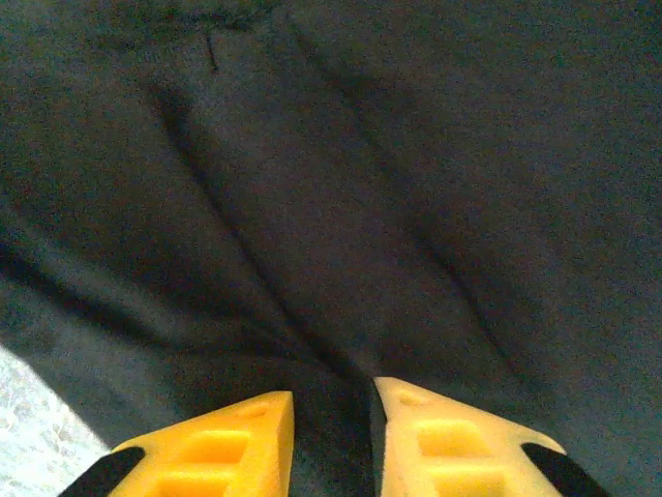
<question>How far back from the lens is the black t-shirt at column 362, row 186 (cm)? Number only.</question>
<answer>9.3</answer>
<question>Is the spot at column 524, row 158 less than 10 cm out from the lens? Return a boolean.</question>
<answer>True</answer>
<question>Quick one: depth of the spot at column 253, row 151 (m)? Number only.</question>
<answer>0.092</answer>
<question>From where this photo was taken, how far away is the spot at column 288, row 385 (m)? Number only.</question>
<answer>0.101</answer>
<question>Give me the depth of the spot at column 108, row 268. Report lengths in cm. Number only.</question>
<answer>10.3</answer>
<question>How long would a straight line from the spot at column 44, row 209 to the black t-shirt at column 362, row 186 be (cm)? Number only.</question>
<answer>8.0</answer>
